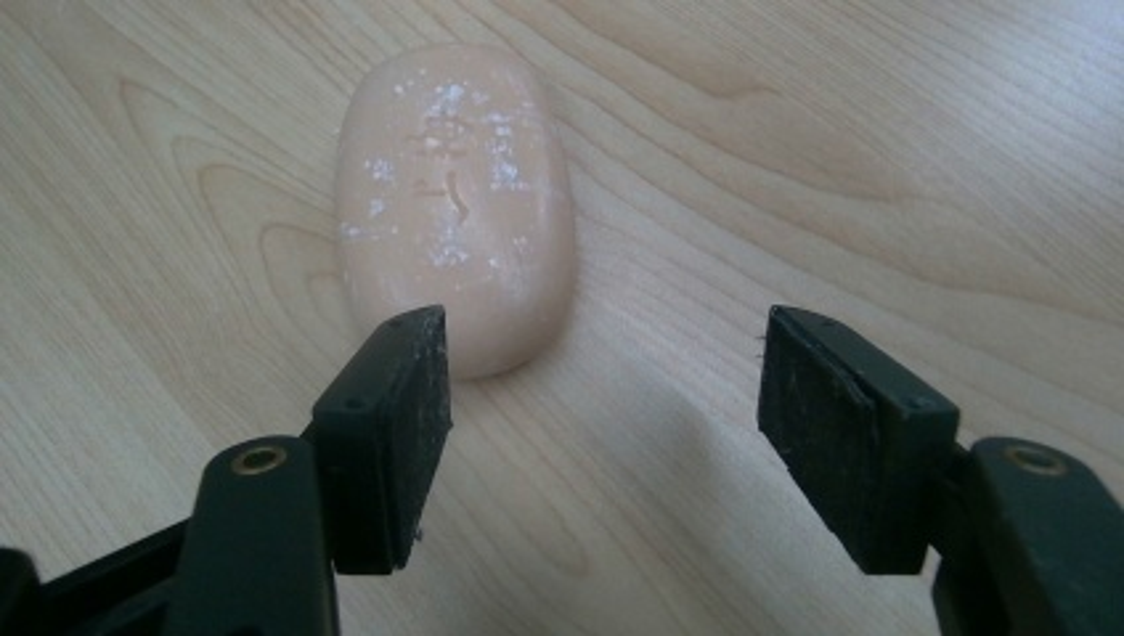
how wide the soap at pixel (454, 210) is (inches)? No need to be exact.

2 inches

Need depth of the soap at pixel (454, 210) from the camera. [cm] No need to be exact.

13 centimeters

